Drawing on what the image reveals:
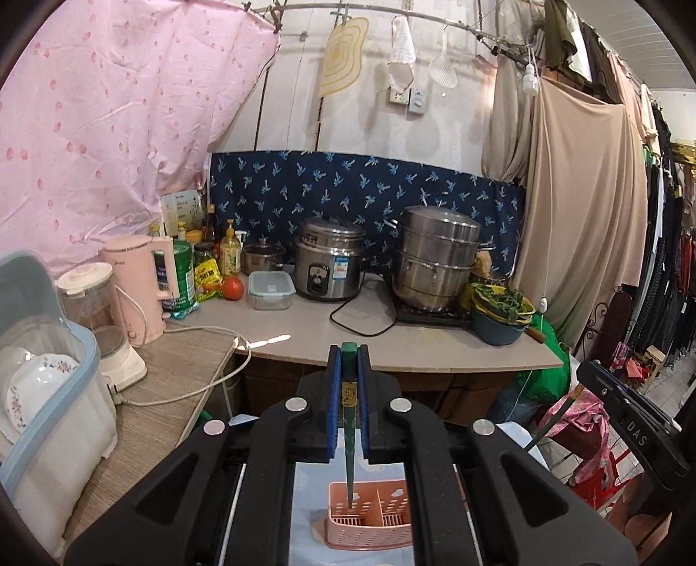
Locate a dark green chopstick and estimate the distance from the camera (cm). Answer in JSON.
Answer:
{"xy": [349, 436], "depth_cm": 12.5}

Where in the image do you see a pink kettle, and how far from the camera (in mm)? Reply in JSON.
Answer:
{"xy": [138, 287], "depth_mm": 465}

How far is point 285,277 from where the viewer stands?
35.80 inches

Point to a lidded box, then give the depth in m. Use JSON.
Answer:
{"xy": [270, 289], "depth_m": 0.807}

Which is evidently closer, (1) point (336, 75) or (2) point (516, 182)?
(1) point (336, 75)

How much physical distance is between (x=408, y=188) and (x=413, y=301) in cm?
49.0

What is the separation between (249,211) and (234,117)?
0.48 metres

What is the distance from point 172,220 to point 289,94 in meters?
0.75

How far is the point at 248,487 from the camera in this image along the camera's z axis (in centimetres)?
4.0

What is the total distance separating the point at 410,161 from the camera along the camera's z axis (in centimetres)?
100.9

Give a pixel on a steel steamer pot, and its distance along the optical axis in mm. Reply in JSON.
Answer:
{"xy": [436, 257], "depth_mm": 782}

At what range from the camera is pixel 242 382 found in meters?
0.82

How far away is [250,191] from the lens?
41.58 inches

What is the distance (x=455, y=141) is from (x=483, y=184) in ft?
0.84

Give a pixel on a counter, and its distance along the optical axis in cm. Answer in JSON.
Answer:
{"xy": [413, 339], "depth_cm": 77.2}

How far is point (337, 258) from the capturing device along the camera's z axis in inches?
33.95

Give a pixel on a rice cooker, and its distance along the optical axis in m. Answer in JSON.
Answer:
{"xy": [328, 265], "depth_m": 0.863}

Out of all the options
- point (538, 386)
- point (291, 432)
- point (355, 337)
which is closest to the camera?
point (291, 432)

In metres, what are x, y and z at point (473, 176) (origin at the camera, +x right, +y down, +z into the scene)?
(0.552, -0.467, 1.031)

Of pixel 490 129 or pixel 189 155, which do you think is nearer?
pixel 189 155

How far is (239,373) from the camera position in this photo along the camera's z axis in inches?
31.96

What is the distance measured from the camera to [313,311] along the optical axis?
2.808 feet

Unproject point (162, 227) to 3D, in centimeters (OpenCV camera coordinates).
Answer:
(-68.8, -20.1, 80.1)
